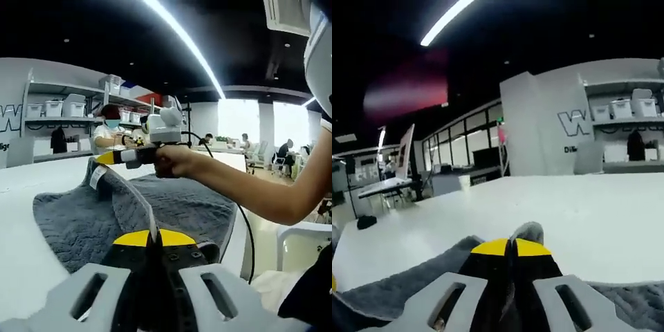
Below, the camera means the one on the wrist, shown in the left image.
How far is the white label located at (97, 176) from me, looking through this camera, in cm? A rough figure will do. Leave out the unit.

25

Find the depth of the surface at (224, 201). I need it in cm. A rough figure will do. Leave out the unit.

30

How far are the masked person located at (111, 131) and the white label located at (97, 176) from each other, in cm? A rough figure will do. Leave out the unit.

153

What is the depth value of the masked person located at (111, 131), in cm? A rough figure will do. Leave out the unit.

163

Give the depth of the surface at (232, 132) relative to the camera. I need it in cm. A rough figure will do. Leave out the unit.

504

Estimate the distance from the camera to the surface at (165, 267). I need it in cm. A rough figure will do. Leave out the unit.

6

how far apart the surface at (165, 151) and the surface at (53, 169)
I need it in cm. A rough figure will do. Leave out the unit.

63

